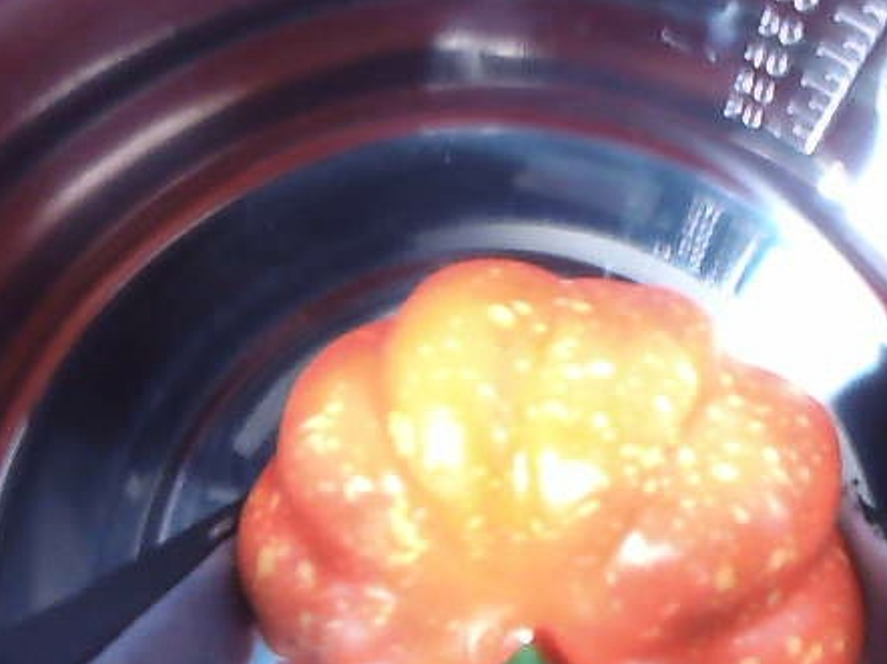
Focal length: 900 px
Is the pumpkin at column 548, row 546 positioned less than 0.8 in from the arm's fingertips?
No.
